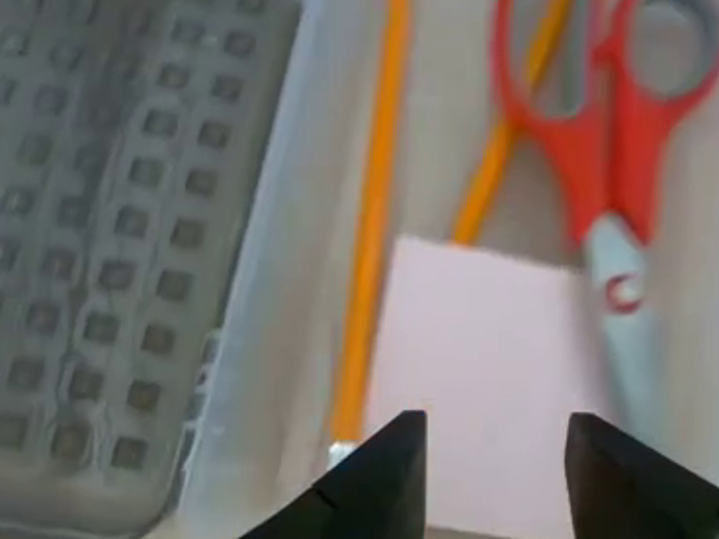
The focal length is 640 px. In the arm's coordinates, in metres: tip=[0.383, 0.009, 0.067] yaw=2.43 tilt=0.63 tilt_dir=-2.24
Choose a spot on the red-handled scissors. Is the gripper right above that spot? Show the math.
Red-handled scissors: pixel (612, 116)
Spot straight below the gripper: (488, 470)
Error right in the picture ≈ 0.038 m
Error up in the picture ≈ 0.101 m
Picture right, in the arm's axes = (cos(yaw), sin(yaw)) = (cos(2.43), sin(2.43)) = (-0.757, 0.653)
Picture up, in the arm's axes = (-sin(yaw), cos(yaw)) = (-0.653, -0.757)
Move = error right · picture right + error up · picture up = 0.038 · (-0.757, 0.653) + 0.101 · (-0.653, -0.757) = (-0.095, -0.052) m
Goal = tip + move = (0.383, 0.009) + (-0.095, -0.052) = (0.288, -0.043) m
Length of the move = √((-0.095)² + (-0.052)²) = 0.108 m
Lined up (within 0.02 m)? 0.108 ≥ 0.02, so no
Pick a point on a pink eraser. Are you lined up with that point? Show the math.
Pink eraser: pixel (475, 393)
Spot straight below the gripper: (488, 470)
Error right in the picture ≈ -0.003 m
Error up in the picture ≈ 0.020 m
Picture right, in the arm's axes = (cos(yaw), sin(yaw)) = (cos(2.43), sin(2.43)) = (-0.757, 0.653)
Picture up, in the arm's axes = (-sin(yaw), cos(yaw)) = (-0.653, -0.757)
Move = error right · picture right + error up · picture up = -0.003 · (-0.757, 0.653) + 0.020 · (-0.653, -0.757) = (-0.011, -0.017) m
Goal = tip + move = (0.383, 0.009) + (-0.011, -0.017) = (0.372, -0.008) m
Length of the move = √((-0.011)² + (-0.017)²) = 0.02025 m
Lined up (within 0.02 m)? 0.02025 ≥ 0.02, so no
